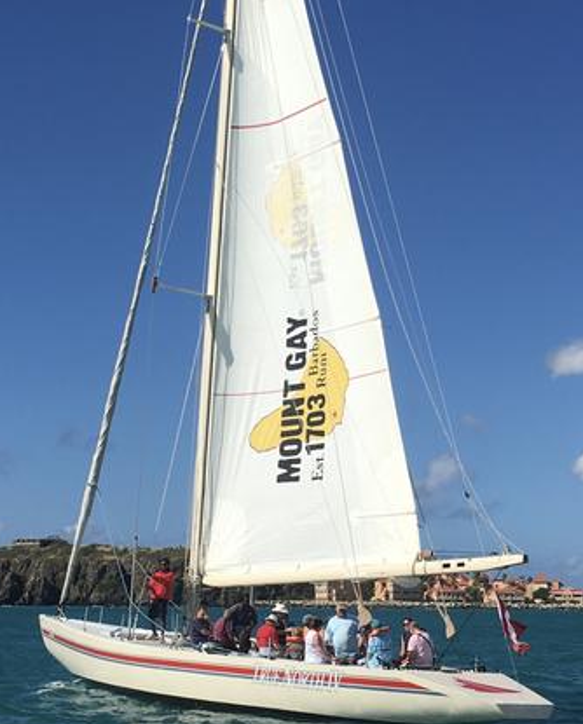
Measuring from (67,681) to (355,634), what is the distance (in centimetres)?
1260

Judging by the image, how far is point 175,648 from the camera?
24585 mm

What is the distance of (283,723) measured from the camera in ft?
74.3

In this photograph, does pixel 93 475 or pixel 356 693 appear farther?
pixel 93 475

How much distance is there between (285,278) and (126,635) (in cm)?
940

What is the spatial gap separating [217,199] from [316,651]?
10.5 meters

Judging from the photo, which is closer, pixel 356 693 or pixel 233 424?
pixel 356 693

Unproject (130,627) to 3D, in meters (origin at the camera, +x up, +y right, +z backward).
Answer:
(-6.61, -4.09, -28.62)

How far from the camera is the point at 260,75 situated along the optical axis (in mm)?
26760

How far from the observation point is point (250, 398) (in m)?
26.1

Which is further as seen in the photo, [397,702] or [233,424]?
[233,424]

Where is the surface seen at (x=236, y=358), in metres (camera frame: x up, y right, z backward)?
(0.09, -1.31, -26.32)

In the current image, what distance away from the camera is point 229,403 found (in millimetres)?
26224

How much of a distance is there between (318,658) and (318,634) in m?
0.49

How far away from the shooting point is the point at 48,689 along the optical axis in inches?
1221

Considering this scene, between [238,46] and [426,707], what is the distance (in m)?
15.6

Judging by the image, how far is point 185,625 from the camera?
26.1 m

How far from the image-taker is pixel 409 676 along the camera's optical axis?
21.9 meters

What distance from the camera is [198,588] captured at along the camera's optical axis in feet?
86.2

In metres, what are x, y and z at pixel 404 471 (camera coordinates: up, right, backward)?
(-2.29, 2.34, -24.26)

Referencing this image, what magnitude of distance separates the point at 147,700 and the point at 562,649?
146ft
